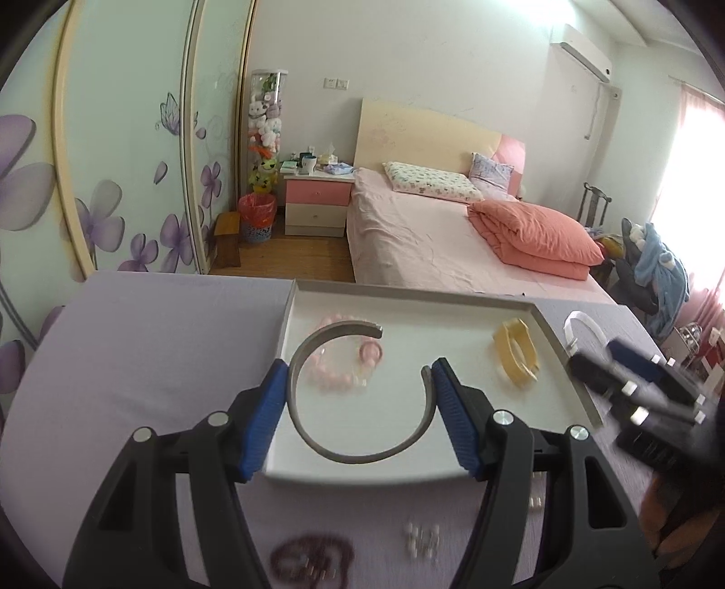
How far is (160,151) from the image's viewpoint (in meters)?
0.792

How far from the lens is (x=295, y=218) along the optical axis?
1.849 meters

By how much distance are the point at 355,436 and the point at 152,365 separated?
20.8cm

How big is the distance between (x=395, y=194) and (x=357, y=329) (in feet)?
5.321

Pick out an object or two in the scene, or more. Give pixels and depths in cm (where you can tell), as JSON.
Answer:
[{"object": "dark purple bead string", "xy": [313, 557]}, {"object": "white tray", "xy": [544, 329], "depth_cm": 31.3}, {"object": "watch", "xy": [517, 356]}, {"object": "grey open cuff bangle", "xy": [358, 456]}, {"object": "bracelet", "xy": [333, 378]}]

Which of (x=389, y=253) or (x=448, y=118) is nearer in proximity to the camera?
(x=389, y=253)

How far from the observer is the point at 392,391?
24.4cm

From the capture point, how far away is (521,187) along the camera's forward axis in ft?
7.031

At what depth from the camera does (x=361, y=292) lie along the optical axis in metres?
0.316

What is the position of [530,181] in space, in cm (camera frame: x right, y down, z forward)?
(164.4, -110.9, 217.4)

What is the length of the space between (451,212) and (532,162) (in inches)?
55.51

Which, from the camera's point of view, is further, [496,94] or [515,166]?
[515,166]

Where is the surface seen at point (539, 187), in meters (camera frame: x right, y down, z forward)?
(1.790, -1.084, 2.213)

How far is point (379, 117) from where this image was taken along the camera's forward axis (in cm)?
171.2

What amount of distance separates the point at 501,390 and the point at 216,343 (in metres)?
0.301

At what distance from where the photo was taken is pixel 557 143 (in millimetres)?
1917

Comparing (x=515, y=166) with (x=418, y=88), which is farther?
(x=515, y=166)

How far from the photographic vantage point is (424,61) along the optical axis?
1489 mm
